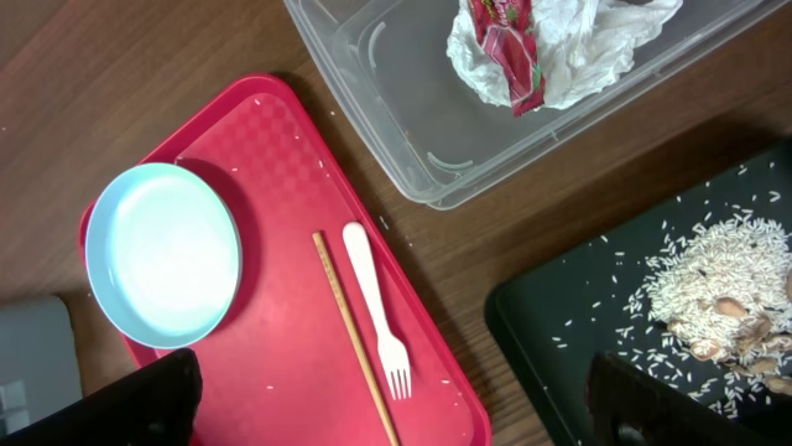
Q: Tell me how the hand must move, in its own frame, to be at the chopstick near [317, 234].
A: In the gripper's frame, the offset from the fingertips to the chopstick near [317, 234] is 7.1 cm to the left, 9.4 cm down and 26.1 cm forward.
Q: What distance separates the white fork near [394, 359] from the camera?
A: 35.7 cm or so.
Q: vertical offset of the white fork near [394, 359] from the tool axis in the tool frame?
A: The up/down offset of the white fork near [394, 359] from the tool axis, in gripper coordinates, is 18.9 cm down.
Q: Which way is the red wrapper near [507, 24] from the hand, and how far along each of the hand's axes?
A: 8.4 cm to the right, 8.1 cm up and 25.9 cm forward in the hand's frame.
